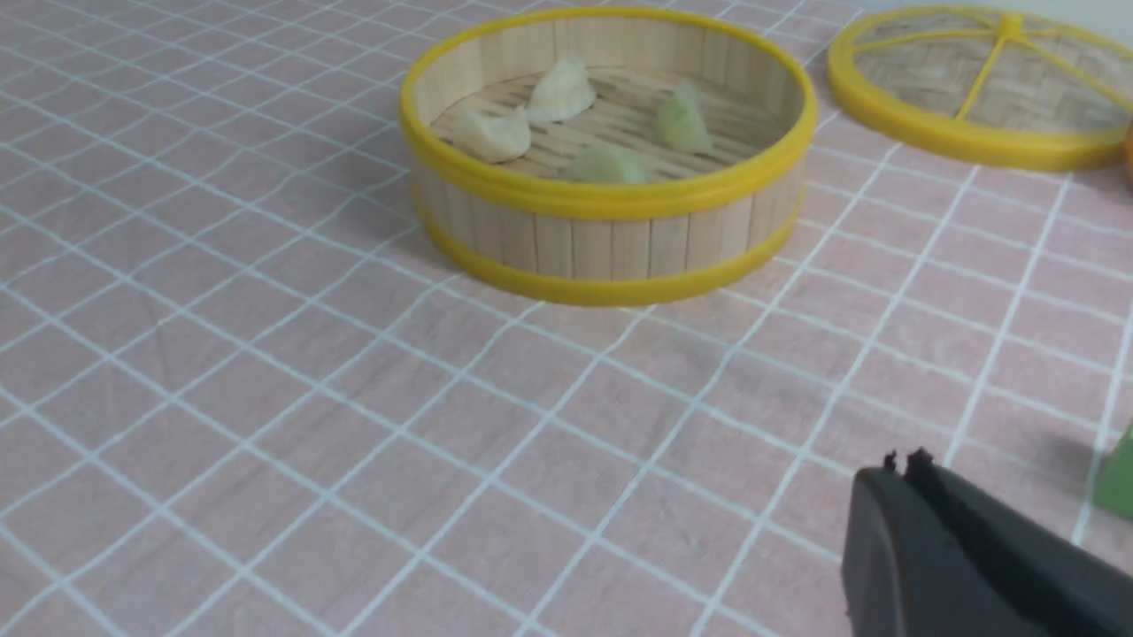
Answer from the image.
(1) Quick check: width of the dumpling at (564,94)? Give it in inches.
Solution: 1.2 in wide.
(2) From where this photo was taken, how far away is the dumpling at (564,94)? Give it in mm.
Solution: 495 mm, roughly.
